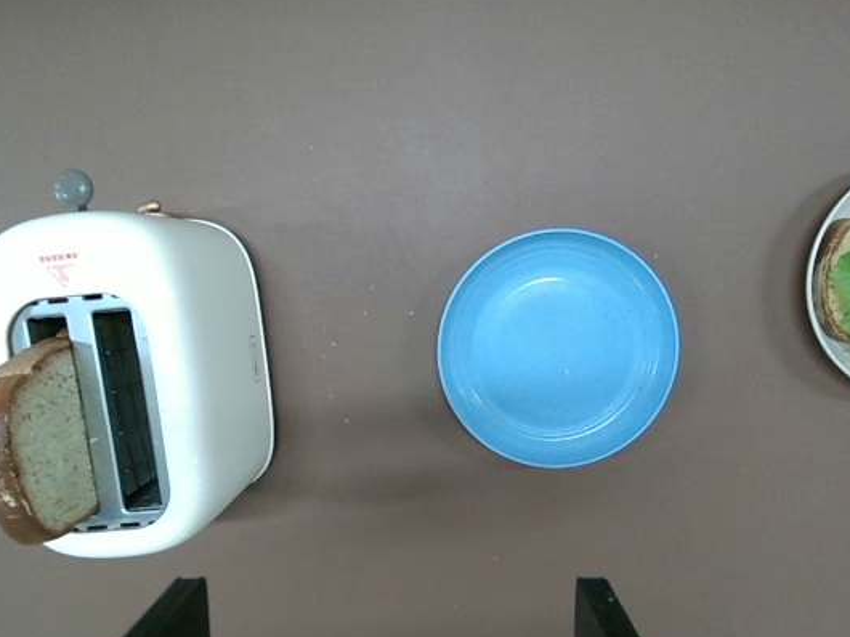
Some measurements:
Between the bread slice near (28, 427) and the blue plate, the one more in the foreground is the bread slice.
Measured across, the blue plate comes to 19.9 centimeters.
